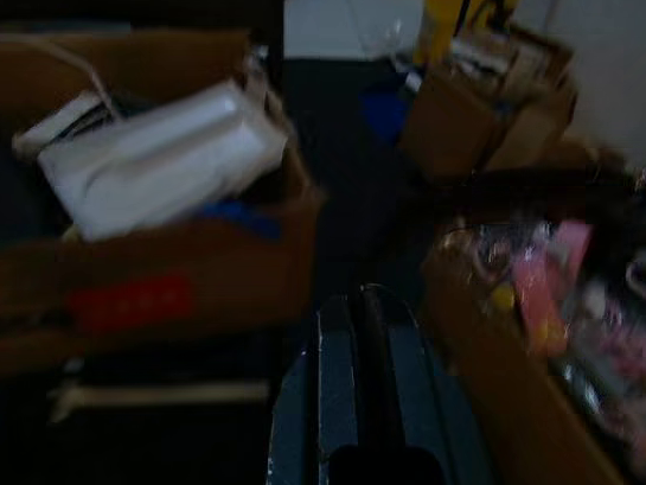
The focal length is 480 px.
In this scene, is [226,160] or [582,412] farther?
[582,412]

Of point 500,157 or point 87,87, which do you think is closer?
point 87,87

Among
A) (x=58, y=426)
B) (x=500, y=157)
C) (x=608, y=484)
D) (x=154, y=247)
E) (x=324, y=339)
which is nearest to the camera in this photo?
(x=324, y=339)

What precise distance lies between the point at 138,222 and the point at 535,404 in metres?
0.510

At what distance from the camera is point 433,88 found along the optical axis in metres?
1.192

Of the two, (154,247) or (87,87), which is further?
(87,87)

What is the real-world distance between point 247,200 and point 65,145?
16.6 cm

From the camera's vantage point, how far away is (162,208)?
1.376 ft

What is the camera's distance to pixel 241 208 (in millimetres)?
393

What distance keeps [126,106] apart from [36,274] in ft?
0.662

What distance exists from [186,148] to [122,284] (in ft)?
0.451

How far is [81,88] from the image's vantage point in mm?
581

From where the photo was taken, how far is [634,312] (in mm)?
644

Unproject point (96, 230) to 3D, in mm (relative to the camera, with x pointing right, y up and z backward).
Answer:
(-184, 10, -391)

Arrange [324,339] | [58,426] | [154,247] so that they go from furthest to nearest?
[58,426]
[154,247]
[324,339]

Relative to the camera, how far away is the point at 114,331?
46.0 cm

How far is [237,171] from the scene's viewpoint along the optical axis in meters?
0.454

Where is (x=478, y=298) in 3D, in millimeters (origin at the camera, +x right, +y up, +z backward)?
(212, -76, -664)

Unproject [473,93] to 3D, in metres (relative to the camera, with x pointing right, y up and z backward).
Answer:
(0.342, 0.340, -1.095)

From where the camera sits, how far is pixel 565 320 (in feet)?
1.993

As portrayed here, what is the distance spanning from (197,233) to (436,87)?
0.950 m

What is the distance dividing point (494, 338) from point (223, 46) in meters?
0.519

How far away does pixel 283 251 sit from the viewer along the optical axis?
44.3 cm
